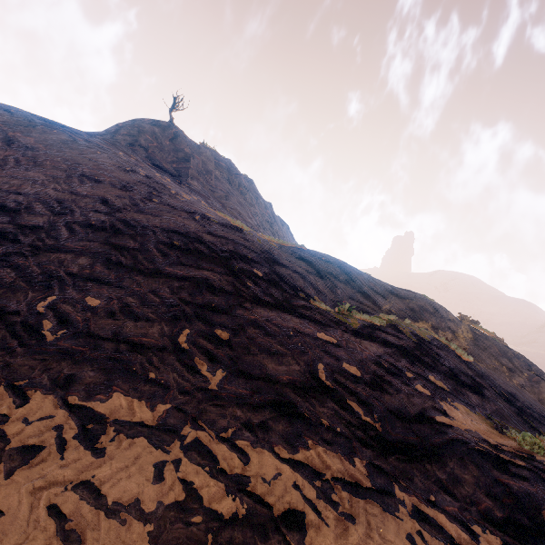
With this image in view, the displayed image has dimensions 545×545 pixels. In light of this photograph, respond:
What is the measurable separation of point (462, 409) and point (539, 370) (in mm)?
19123

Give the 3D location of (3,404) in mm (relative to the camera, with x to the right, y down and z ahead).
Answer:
(-3444, 1695, 3726)

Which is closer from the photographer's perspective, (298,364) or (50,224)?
(298,364)

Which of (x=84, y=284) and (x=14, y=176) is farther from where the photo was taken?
(x=14, y=176)

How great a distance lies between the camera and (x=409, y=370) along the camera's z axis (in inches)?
283

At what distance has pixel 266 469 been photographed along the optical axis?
12.0 ft

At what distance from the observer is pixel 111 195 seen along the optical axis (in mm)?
12733

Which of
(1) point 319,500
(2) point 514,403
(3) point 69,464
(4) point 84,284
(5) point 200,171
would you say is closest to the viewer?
(3) point 69,464

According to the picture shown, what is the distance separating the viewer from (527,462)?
187 inches

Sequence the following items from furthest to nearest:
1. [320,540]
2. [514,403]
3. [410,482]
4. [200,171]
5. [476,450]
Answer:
[200,171], [514,403], [476,450], [410,482], [320,540]

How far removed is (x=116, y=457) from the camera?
335 centimetres

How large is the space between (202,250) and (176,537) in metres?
8.34

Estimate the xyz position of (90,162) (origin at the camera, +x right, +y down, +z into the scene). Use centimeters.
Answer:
(-956, -578, 1554)

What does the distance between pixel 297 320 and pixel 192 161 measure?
84.7ft

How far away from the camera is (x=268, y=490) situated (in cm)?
339

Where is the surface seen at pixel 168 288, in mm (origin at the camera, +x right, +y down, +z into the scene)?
(-2762, 431, 7759)

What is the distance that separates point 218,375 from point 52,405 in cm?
241

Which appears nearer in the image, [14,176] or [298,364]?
[298,364]

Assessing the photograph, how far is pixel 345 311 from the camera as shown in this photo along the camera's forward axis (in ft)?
31.4

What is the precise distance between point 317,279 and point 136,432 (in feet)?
30.6

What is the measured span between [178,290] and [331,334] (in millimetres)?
4251

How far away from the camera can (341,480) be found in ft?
12.4

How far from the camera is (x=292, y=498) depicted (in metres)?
3.34
